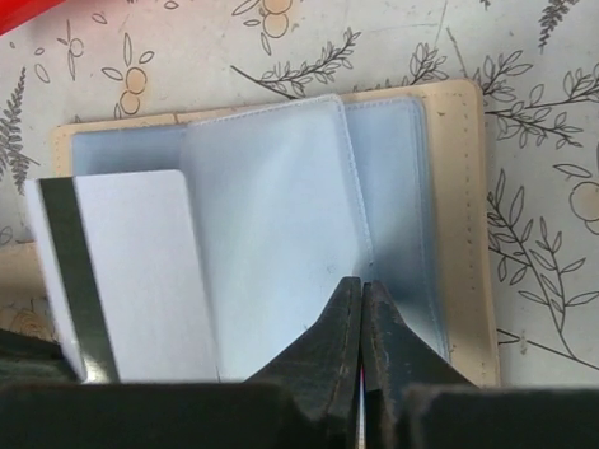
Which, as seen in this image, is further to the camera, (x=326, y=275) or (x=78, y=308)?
(x=78, y=308)

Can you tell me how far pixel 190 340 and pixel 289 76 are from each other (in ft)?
0.286

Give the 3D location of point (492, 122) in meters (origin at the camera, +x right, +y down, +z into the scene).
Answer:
(0.049, -0.026, 0.136)

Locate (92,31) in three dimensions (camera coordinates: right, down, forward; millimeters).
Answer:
(-73, -69, 205)

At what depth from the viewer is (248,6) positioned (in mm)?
171

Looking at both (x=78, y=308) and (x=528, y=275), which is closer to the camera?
(x=528, y=275)

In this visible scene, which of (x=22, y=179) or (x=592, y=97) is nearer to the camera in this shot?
(x=592, y=97)

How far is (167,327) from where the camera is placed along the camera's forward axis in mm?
180

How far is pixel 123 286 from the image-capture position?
181mm

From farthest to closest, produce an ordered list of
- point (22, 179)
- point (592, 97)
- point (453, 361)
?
point (22, 179) → point (453, 361) → point (592, 97)

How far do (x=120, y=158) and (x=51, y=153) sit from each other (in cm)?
4.6

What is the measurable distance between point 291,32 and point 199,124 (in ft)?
0.129

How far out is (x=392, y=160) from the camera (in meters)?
0.147

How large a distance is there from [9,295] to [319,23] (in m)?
0.171

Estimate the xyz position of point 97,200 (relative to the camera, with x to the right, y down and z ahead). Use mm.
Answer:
(-61, -7, 176)

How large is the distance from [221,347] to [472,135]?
0.324 feet

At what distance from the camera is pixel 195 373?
180mm

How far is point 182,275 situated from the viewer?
17.5 centimetres

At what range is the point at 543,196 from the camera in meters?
0.131

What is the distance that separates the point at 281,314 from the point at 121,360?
0.061 m

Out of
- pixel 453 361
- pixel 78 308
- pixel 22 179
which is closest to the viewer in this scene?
pixel 453 361

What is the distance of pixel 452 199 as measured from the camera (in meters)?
0.141

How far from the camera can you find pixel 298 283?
0.161 metres
